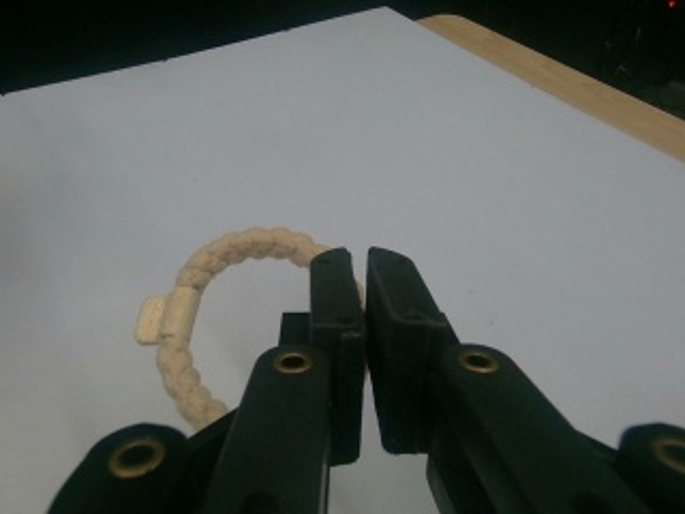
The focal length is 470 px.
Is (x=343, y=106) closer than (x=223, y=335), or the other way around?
(x=223, y=335)

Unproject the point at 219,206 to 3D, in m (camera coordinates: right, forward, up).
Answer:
(-0.074, 0.276, 0.030)

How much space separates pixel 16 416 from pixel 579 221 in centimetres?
30.3

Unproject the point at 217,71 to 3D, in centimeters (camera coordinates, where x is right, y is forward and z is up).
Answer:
(-10.9, 39.5, 16.1)

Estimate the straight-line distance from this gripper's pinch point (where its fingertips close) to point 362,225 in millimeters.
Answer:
160

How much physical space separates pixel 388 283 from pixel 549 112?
0.343 m

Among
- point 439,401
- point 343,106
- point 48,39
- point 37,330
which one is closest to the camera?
point 439,401

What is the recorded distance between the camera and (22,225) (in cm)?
25.2

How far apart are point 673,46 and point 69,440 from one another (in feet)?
6.964

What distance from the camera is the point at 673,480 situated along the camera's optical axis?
5.3 centimetres

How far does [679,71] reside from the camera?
5.549 feet

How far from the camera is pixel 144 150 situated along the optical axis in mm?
310

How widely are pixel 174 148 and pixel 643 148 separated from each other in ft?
1.070

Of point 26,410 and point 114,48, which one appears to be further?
point 114,48

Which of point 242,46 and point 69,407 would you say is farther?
point 242,46

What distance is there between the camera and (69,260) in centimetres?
23.8

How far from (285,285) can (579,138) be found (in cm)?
24.7

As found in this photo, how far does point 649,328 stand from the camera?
9.13 inches

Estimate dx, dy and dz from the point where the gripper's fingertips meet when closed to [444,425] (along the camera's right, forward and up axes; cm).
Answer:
(1.5, -4.2, -1.9)

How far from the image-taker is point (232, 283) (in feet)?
0.770

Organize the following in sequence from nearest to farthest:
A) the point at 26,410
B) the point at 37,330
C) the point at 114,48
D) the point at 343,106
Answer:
1. the point at 26,410
2. the point at 37,330
3. the point at 343,106
4. the point at 114,48

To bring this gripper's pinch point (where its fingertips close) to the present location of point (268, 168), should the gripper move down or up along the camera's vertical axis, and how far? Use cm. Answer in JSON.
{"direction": "up", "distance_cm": 6.5}

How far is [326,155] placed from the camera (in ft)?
1.044

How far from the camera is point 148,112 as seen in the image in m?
0.344

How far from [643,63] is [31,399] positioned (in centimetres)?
208.7

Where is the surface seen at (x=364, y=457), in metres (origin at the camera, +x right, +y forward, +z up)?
(0.008, 0.181, -0.077)

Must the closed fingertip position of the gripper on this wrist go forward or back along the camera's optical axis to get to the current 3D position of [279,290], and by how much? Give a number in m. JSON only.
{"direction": "forward", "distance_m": 0.122}
